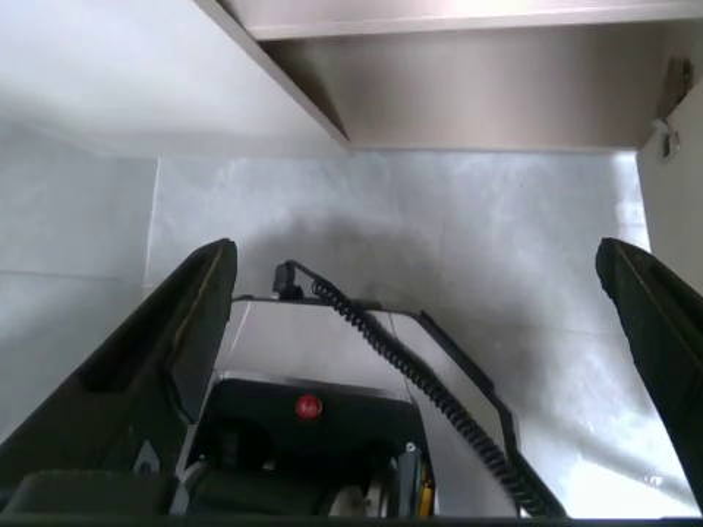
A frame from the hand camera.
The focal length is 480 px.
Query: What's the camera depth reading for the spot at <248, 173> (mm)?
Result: 881mm.
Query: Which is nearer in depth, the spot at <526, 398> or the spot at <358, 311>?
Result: The spot at <358, 311>.
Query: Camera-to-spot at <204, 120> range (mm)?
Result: 562mm.
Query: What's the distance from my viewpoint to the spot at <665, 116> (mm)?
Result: 485mm.
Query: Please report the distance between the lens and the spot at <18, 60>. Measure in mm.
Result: 438mm.
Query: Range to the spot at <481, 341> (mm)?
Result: 740mm.
